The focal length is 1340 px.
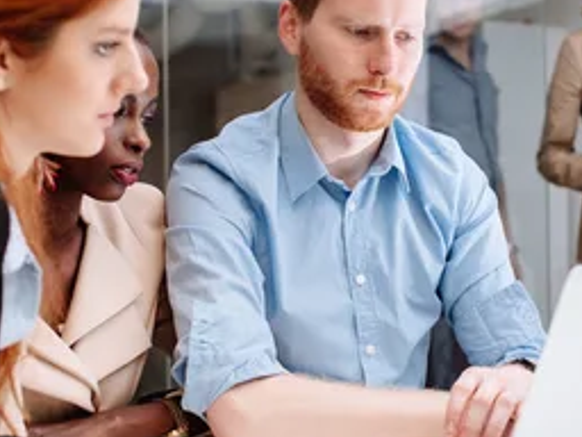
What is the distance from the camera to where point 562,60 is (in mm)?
3643

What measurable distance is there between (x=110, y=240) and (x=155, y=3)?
1.27 meters

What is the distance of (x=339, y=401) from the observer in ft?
5.23

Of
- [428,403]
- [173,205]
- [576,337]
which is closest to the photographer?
[576,337]

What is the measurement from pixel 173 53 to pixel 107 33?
77.6 inches

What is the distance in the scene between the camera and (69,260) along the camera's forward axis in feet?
6.13

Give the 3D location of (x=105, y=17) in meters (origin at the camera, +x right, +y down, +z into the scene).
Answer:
(-0.15, -0.17, 1.10)

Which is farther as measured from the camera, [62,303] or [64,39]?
[62,303]

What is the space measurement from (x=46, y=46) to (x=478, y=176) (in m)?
1.12

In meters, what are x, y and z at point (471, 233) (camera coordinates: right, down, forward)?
(0.27, 0.02, 2.01)

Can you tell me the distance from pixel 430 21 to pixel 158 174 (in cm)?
89

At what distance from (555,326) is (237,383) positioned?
678 millimetres

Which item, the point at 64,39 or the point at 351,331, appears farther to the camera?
the point at 351,331

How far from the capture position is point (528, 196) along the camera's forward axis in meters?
3.61

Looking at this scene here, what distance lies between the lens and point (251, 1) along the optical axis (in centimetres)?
315

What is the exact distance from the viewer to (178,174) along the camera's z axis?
1.94 m

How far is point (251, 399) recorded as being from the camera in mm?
1607

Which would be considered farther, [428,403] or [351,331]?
[351,331]

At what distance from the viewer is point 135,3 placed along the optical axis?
1.14 m

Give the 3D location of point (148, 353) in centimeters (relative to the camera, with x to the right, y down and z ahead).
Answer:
(-20, 19, 194)

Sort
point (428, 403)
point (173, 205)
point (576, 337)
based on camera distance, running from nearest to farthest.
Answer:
point (576, 337) < point (428, 403) < point (173, 205)

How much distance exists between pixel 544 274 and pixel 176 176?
1.88 metres

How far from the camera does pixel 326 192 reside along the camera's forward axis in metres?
1.96
